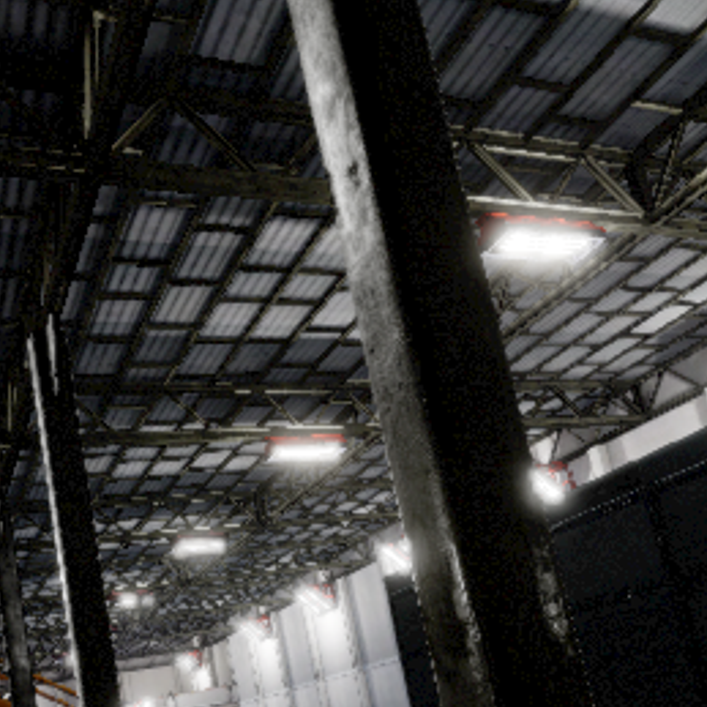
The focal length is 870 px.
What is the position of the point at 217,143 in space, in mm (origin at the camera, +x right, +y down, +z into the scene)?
(-1478, -2103, 10006)

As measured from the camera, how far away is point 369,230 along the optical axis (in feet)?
12.7

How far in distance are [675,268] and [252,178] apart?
10.1 meters

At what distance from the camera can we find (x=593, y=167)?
12754 millimetres

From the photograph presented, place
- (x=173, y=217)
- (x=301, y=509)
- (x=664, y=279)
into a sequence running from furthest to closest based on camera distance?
(x=301, y=509), (x=664, y=279), (x=173, y=217)

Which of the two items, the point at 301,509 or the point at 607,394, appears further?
the point at 301,509

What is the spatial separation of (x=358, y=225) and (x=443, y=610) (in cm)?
168

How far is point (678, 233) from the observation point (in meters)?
13.1

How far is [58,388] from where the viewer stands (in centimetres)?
1120

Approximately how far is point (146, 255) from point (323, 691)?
29.7 meters

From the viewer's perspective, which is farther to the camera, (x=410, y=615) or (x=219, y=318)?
(x=219, y=318)

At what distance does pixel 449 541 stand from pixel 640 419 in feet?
66.4

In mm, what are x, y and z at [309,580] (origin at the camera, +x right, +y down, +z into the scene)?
(-2056, 10617, 39219)

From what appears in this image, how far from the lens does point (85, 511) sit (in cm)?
1074

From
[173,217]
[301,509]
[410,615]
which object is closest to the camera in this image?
[173,217]

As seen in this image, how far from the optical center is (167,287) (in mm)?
13751

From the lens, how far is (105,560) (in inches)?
1164

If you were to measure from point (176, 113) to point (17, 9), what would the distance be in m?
2.06

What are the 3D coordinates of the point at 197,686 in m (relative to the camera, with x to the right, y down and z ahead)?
(-10.35, 22.04, 54.17)

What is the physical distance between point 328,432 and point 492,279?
463 cm

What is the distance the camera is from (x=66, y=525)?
1055cm

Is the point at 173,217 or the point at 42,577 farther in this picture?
the point at 42,577

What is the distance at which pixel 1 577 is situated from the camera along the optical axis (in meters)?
17.0
